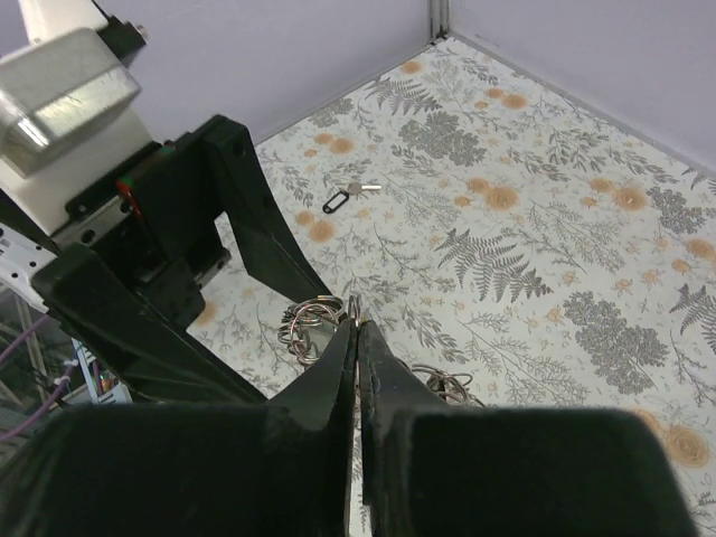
Prompt: Report the depth value at the surface at (439, 425). I need it in meters. Number only.
Response: 0.033

Prompt: Find the distance between the surface at (439, 425) and the surface at (420, 196). I need it in meters. Number only.
Response: 0.638

Prompt: need distance the surface at (78, 140) to the surface at (346, 383)
I need it in meters. Number only.
Response: 0.126

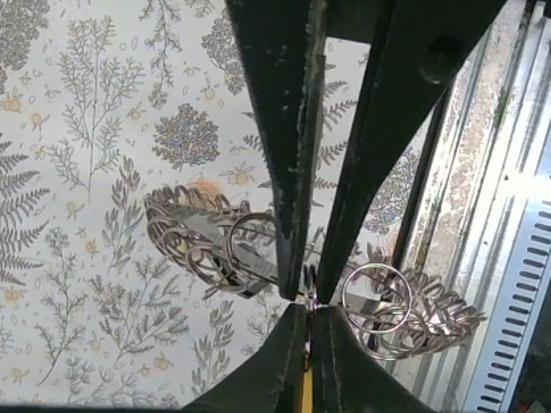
Prompt: Report the depth value at the surface at (166, 31). I need it in meters. Number only.
Response: 0.483

Prompt: Find the distance between the surface at (12, 253) and the surface at (450, 358). I need it in meters. Number only.
Response: 0.427

Prompt: need distance the surface at (139, 412) to the surface at (130, 328)
I need it in meters. Number only.
Response: 0.492

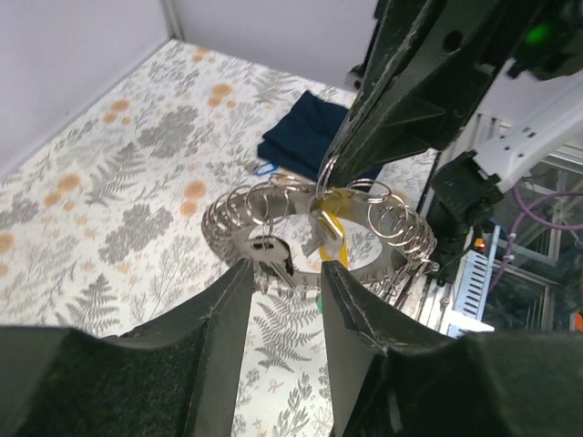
Prompt: Report the depth value at the surface at (60, 323). I need it in meters. Number only.
Response: 0.504

Prompt: Find the distance between the surface at (382, 231) and the surface at (138, 135). I need it in meters. Number only.
Response: 0.667

Prompt: need distance the surface at (249, 404) to the surface at (224, 189)
I need it in meters. Number only.
Response: 0.352

